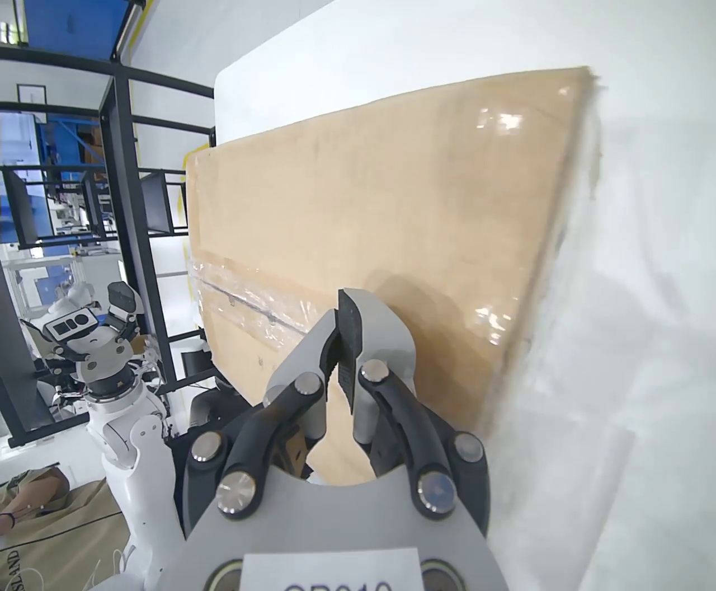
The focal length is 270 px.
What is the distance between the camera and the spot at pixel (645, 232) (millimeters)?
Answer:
approximately 169 mm
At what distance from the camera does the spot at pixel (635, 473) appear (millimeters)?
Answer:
approximately 193 mm
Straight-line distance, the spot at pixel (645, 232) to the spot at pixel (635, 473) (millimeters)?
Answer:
approximately 186 mm
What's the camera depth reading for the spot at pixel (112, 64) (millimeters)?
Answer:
approximately 508 mm
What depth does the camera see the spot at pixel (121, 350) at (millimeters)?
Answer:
approximately 373 mm
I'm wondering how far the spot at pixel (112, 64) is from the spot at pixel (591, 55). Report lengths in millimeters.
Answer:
approximately 814 mm
